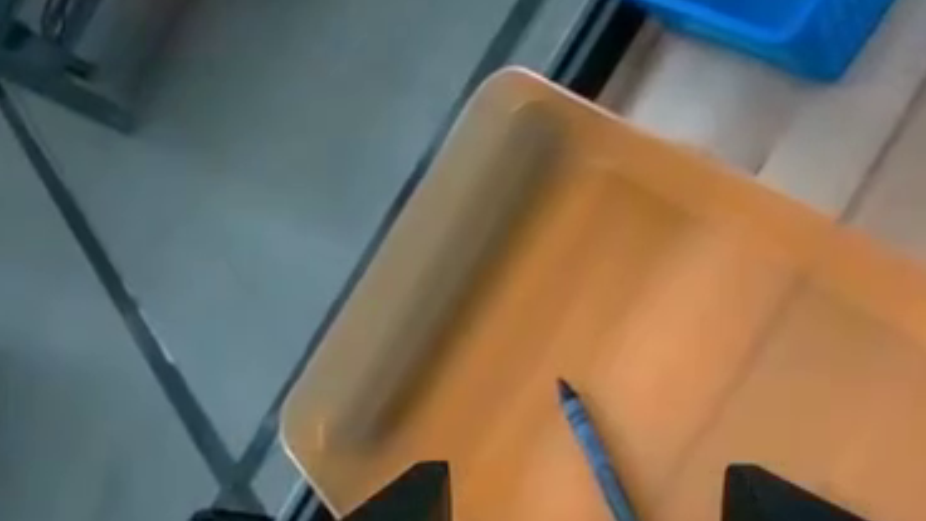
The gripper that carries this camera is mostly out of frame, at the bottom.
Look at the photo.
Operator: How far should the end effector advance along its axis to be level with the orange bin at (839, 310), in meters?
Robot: 0.18
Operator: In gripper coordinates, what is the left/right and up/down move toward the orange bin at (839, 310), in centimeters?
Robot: 10 right and 3 down
